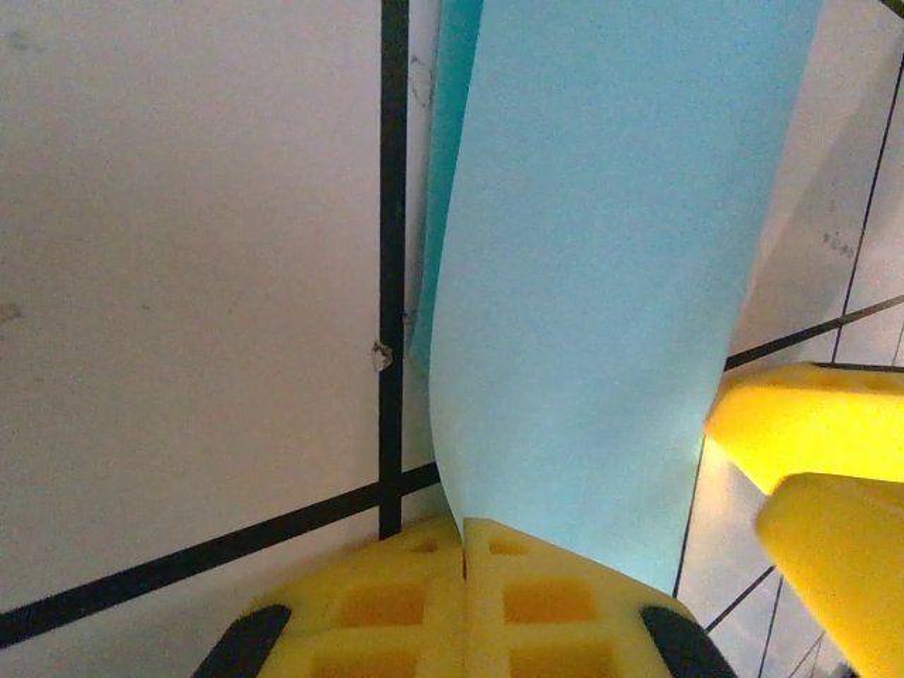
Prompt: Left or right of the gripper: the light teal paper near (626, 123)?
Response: That's right.

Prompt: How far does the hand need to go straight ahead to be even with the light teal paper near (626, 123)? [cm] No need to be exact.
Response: Roughly 3 centimetres ahead of the tips.

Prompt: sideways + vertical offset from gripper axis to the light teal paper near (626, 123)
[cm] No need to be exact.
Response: It's 3 centimetres to the right and 6 centimetres up in the gripper's frame.

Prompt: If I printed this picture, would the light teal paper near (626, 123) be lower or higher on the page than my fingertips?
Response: The light teal paper near (626, 123) is higher in the picture.

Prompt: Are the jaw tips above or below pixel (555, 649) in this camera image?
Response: In the camera image, the jaw tips are above pixel (555, 649).

